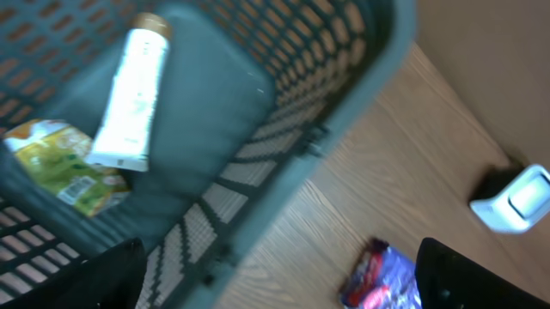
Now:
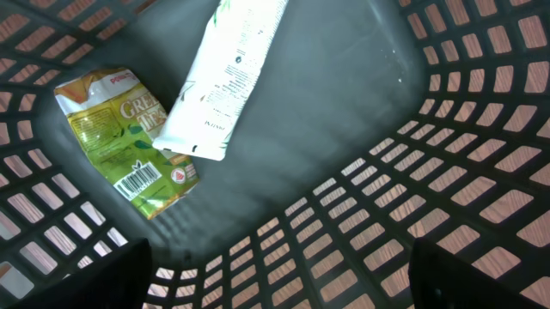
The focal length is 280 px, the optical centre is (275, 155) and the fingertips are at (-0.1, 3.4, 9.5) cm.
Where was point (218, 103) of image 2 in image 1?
[130, 123]
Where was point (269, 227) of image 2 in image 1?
[192, 211]
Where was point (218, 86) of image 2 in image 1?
[128, 112]
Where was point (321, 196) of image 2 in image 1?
[227, 175]
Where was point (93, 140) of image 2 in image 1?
[38, 166]
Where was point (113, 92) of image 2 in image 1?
[50, 130]
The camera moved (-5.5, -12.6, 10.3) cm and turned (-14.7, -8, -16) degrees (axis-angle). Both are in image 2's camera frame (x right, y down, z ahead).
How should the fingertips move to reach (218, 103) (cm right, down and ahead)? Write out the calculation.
Same point in image 1: (130, 123)
Lens distortion: small
With the camera's turn undone = (130, 123) rotated by (14.7, 8, 16) degrees = (191, 16)
Disparity in y = 16 − 103 = -87 px
Pixels from centre = 16 − 155 = -139 px
Depth = (focal length × move down − pixels from centre × move ahead) ÷ disparity = (280 × (-12.6) − (-139) × 10.3) ÷ (-87) = (-3528 − (-1431.7)) ÷ (-87) = -2096.3 ÷ (-87) = 24.1 cm
Right of the camera = (x − centre x) × depth ÷ focal length = (218 − 275) × 24.1 ÷ 280 = -4.9 cm
Down from the camera = (y − centre y) × depth ÷ focal length = (103 − 155) × 24.1 ÷ 280 = -4.5 cm
Offset = (right, down, depth) − fingertips = (-4.9, -4.5, 24.1) − (-0.1, 3.4, 9.5) = (-4.8, -7.9, 14.6) cm
Between the fingers? no
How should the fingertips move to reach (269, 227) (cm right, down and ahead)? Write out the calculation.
Same point in image 1: (192, 211)
Lens distortion: small
With the camera's turn undone = (192, 211) rotated by (14.7, 8, 16) degrees = (232, 120)
Disparity in y = 120 − 227 = -107 px
Pixels from centre = 120 − 155 = -35 px
Depth = (focal length × move down − pixels from centre × move ahead) ÷ disparity = (280 × (-12.6) − (-35) × 10.3) ÷ (-107) = (-3528 − (-360.5)) ÷ (-107) = -3167.5 ÷ (-107) = 29.6 cm
Right of the camera = (x − centre x) × depth ÷ focal length = (269 − 275) × 29.6 ÷ 280 = -0.6 cm
Down from the camera = (y − centre y) × depth ÷ focal length = (227 − 155) × 29.6 ÷ 280 = 7.6 cm
Offset = (right, down, depth) − fingertips = (-0.6, 7.6, 29.6) − (-0.1, 3.4, 9.5) = (-0.5, 4.2, 20.1) cm
Between the fingers? no
